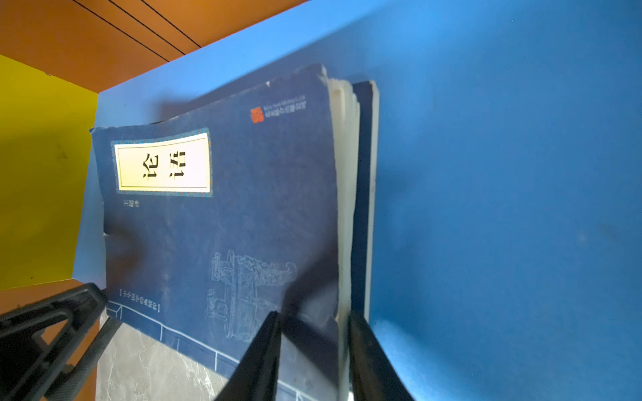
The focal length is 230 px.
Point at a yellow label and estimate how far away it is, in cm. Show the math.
Position in the image: (163, 166)
Edge pixels: (160, 141), (167, 191)
Size in the image = √((167 − 160)² + (191 − 141)²) = 50 px
Physical size ≈ 3.0 cm
Distance from the camera = focal length × physical size ÷ size in the image = 230 × 3.0 ÷ 50 = 13.8 cm
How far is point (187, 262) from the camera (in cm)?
12.7
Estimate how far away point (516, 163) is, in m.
0.086
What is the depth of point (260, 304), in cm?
10.2
